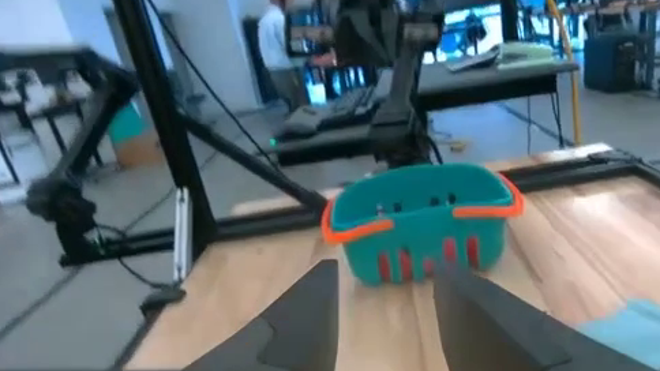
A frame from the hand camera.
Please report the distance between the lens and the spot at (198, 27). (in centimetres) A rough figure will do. 548cm
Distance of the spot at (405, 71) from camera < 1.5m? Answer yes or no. yes
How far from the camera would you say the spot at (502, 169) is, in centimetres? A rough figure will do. 77cm
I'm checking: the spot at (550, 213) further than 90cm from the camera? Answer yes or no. no
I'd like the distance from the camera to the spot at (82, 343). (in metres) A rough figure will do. 0.59m
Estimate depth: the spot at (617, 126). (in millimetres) 3262mm
